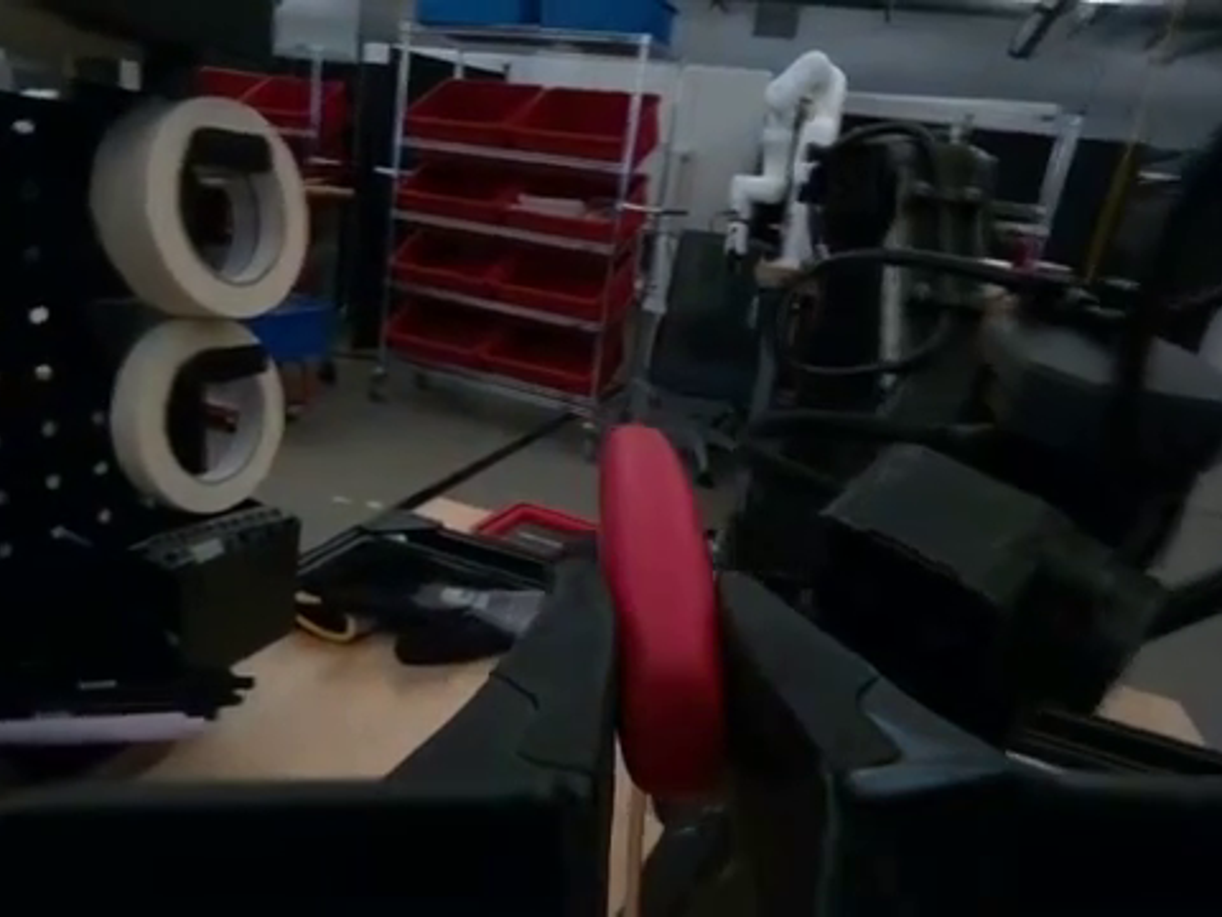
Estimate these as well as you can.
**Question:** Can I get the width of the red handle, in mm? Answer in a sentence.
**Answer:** The real width of the red handle is roughly 11 mm.

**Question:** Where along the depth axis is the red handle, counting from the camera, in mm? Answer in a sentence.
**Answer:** The red handle appears at a camera distance of 99 mm.

